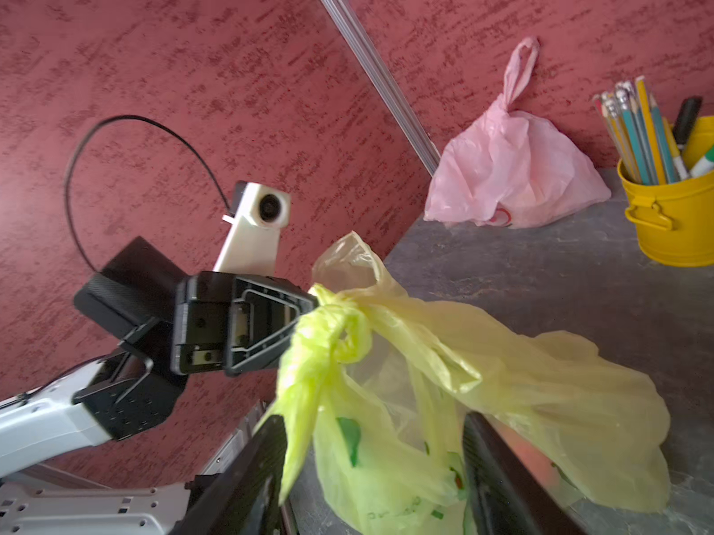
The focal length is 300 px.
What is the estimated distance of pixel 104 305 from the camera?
255 mm

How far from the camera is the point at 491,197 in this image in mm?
433

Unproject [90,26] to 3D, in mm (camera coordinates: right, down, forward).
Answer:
(-433, -367, 499)

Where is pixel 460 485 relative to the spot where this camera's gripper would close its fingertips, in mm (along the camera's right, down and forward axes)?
(54, 65, 72)

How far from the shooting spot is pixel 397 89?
71.8 cm

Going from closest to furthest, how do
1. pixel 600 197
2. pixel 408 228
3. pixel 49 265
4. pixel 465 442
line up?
pixel 465 442
pixel 600 197
pixel 49 265
pixel 408 228

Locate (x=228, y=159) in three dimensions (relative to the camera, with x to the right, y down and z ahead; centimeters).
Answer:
(-26.0, -20.6, 61.9)

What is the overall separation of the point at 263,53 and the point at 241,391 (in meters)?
0.69

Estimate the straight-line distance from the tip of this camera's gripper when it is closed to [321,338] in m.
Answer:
0.05

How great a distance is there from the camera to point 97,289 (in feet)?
0.82

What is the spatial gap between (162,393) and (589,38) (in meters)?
0.63

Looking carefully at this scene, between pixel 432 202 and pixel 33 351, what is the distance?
0.73m

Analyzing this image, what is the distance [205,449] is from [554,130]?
0.93 metres

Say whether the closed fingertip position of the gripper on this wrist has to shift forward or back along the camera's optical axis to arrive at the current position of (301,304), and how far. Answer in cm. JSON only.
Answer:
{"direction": "forward", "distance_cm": 10.3}

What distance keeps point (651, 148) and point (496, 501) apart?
15.18 inches

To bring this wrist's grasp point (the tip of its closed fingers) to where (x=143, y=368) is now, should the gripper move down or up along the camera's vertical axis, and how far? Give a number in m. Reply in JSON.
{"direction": "down", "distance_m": 0.035}

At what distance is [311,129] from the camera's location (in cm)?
67.8

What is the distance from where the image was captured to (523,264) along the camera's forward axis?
0.47 m

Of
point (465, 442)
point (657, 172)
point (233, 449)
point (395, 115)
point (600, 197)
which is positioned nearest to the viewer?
point (465, 442)

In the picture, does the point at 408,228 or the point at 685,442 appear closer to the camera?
the point at 685,442

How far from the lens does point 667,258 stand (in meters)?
0.33

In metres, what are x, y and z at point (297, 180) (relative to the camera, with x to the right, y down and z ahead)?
(-0.134, -0.185, 0.686)

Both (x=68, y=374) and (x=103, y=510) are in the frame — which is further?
(x=103, y=510)

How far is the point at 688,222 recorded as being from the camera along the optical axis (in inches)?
11.29

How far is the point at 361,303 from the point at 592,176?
454 millimetres

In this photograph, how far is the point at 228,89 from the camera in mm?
596

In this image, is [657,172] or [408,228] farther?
[408,228]
